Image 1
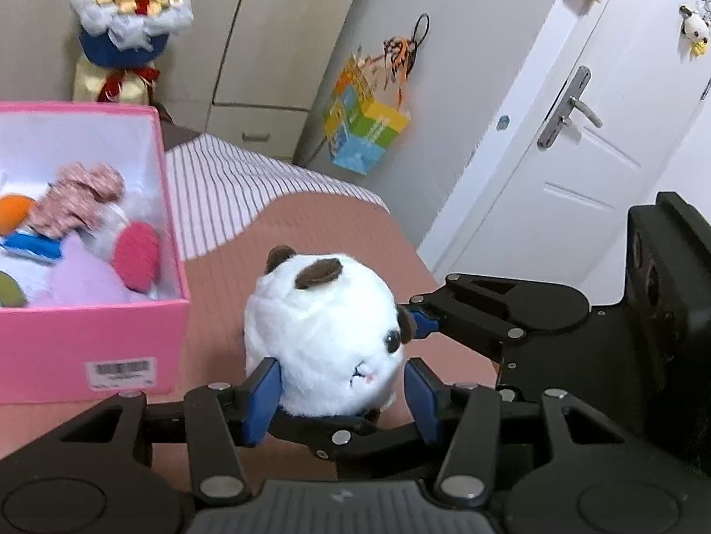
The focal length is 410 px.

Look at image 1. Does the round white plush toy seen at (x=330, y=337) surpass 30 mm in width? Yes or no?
yes
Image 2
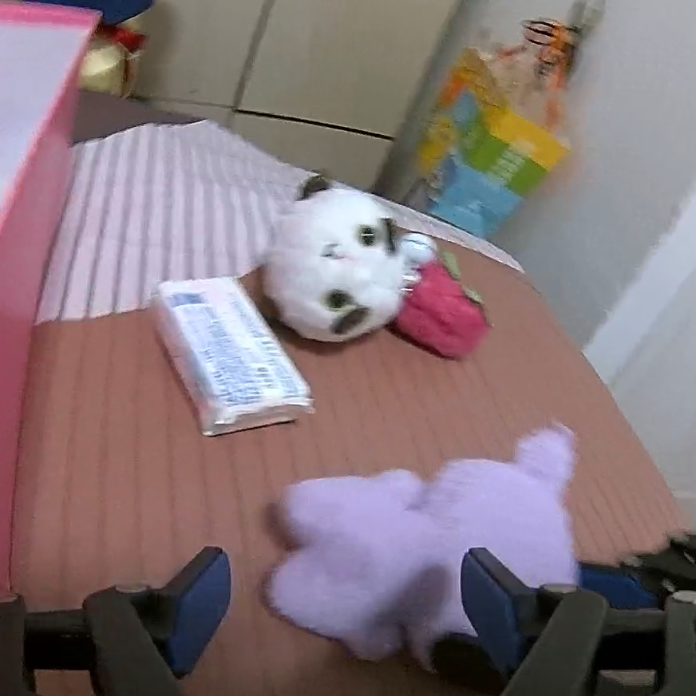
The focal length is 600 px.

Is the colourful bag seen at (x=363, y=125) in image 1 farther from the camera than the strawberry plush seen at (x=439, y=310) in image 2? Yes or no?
yes
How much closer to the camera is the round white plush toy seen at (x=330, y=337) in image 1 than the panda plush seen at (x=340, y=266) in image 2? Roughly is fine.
103 mm
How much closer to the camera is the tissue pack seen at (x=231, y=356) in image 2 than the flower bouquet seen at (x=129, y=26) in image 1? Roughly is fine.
346 mm
